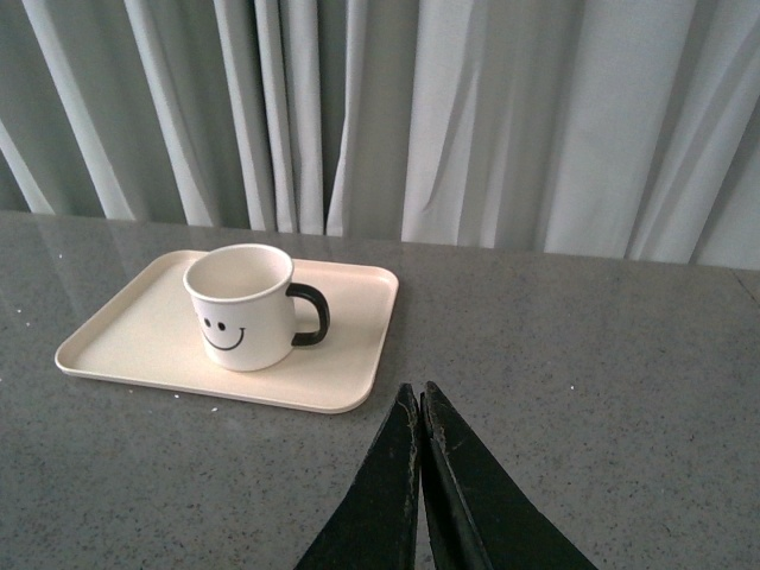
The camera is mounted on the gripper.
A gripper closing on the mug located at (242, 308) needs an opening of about 9.6cm.
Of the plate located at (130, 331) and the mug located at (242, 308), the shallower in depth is the mug.
